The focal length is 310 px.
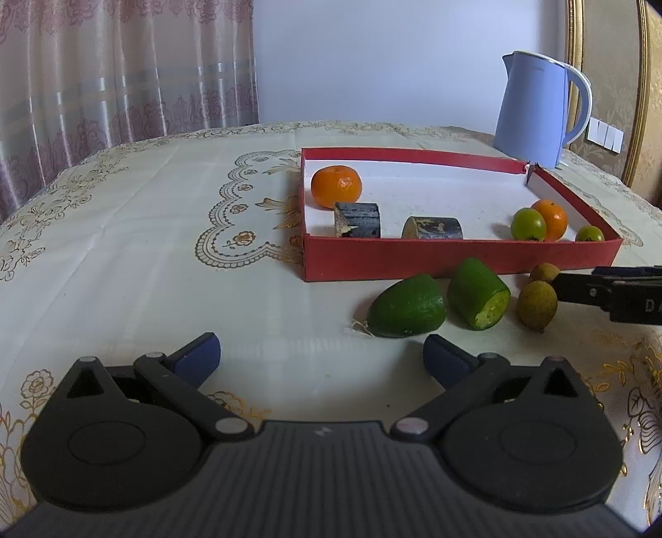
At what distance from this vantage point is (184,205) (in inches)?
11.29

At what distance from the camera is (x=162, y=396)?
70 millimetres

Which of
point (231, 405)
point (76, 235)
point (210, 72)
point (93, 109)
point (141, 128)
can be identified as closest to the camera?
point (231, 405)

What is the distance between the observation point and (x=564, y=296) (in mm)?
151

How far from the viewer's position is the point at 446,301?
0.590 feet

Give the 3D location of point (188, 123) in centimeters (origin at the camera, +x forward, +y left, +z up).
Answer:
(88.8, 45.0, 46.8)

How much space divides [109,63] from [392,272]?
2.936ft

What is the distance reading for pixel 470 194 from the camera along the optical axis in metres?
0.313

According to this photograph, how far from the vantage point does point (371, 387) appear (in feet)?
0.438

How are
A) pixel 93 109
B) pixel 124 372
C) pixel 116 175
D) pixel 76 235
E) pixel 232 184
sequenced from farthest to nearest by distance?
1. pixel 93 109
2. pixel 116 175
3. pixel 232 184
4. pixel 76 235
5. pixel 124 372

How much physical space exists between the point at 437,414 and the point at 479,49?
1218 millimetres

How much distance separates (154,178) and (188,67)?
0.754m

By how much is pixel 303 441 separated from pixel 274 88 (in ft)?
4.367

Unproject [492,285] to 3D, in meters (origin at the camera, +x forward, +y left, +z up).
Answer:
(0.152, -0.093, -0.012)

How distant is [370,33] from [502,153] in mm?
761

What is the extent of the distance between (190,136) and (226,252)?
448mm

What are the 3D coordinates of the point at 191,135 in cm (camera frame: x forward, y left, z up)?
(54.1, 26.3, 25.5)

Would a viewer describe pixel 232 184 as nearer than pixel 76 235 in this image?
No

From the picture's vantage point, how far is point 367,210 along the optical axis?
201 mm

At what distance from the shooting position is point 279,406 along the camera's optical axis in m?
0.125

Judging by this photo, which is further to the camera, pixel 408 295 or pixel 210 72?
pixel 210 72

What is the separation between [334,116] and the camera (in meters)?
1.135

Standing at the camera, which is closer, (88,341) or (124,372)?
(124,372)
